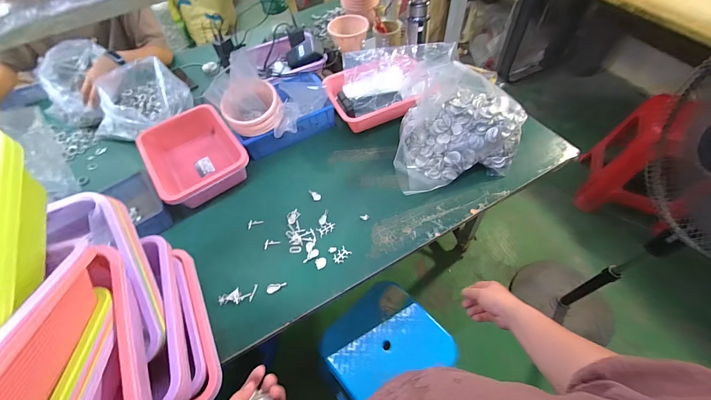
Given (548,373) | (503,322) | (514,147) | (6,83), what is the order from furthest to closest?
1. (6,83)
2. (514,147)
3. (503,322)
4. (548,373)

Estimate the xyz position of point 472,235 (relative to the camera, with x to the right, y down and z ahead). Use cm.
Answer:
(48.2, 14.6, 125.9)

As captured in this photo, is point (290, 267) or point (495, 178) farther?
point (495, 178)

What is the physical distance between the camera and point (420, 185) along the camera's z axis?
0.717 meters

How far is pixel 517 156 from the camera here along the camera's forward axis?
0.775 m

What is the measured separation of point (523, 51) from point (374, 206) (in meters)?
1.747

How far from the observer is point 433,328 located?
82.2 centimetres

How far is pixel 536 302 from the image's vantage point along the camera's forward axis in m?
1.233

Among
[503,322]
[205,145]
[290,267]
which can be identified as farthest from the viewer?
[205,145]

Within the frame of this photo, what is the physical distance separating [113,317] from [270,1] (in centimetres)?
117.8

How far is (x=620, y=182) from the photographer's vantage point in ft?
3.645

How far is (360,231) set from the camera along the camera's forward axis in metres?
0.720

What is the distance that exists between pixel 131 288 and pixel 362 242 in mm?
430

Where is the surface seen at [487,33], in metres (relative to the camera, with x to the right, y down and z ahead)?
(0.859, -1.086, 1.991)

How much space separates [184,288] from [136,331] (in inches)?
6.22

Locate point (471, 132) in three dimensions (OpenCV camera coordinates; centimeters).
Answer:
(28.4, -16.6, 75.1)

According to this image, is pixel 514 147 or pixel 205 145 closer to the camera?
pixel 514 147

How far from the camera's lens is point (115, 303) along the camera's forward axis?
363 millimetres

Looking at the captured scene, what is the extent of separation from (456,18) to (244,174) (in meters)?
0.705

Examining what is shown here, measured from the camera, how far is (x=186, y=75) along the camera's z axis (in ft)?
3.838

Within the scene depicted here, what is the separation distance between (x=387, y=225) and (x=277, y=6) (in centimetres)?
99.4

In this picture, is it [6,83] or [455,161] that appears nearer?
[455,161]

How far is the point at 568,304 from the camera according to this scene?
1151 mm
